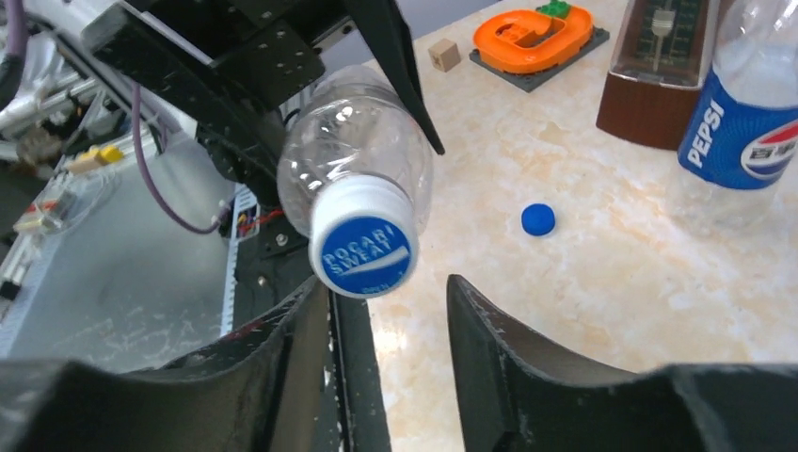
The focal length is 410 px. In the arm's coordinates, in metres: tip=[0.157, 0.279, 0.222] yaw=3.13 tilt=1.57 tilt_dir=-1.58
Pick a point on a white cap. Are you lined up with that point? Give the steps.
White cap: pixel (364, 235)
Spot straight below the gripper: (388, 285)
Gap right in the picture ~ 0.008 m, ignoring height (the point only appears left of the landing spot because of the viewpoint)
Gap up in the picture ~ -0.014 m, ignoring height (the point only appears above the landing spot because of the viewpoint)
Picture right, in the arm's axes = (cos(yaw), sin(yaw)) = (cos(3.13), sin(3.13)) = (-1.000, 0.012)
Picture up, in the arm's axes = (-sin(yaw), cos(yaw)) = (-0.012, -1.000)
Move = gap right * picture right + gap up * picture up = 0.008 * (-1.000, 0.012) + (-0.014) * (-0.012, -1.000) = (-0.008, 0.014) m
Goal = tip + move = (0.157, 0.279) + (-0.008, 0.014) = (0.149, 0.293) m
Distance to move = sqrt((-0.008)**2 + 0.014**2) = 0.016 m
Lined up (within 0.02 m)? 0.016 < 0.02, so yes
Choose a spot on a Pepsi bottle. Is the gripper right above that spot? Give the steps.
Pepsi bottle: pixel (741, 137)
Spot straight below the gripper: (388, 285)
Gap right in the picture ~ 0.195 m
Gap up in the picture ~ 0.117 m
Picture right, in the arm's axes = (cos(yaw), sin(yaw)) = (cos(3.13), sin(3.13)) = (-1.000, 0.012)
Picture up, in the arm's axes = (-sin(yaw), cos(yaw)) = (-0.012, -1.000)
Move = gap right * picture right + gap up * picture up = 0.195 * (-1.000, 0.012) + 0.117 * (-0.012, -1.000) = (-0.196, -0.115) m
Goal = tip + move = (0.157, 0.279) + (-0.196, -0.115) = (-0.039, 0.164) m
Distance to move = sqrt((-0.196)**2 + (-0.115)**2) = 0.227 m
Lined up (within 0.02 m)? 0.227 >= 0.02, so no
